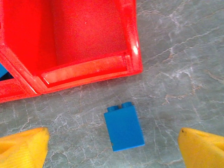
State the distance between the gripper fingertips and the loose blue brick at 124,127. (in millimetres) Looks like 43 mm.
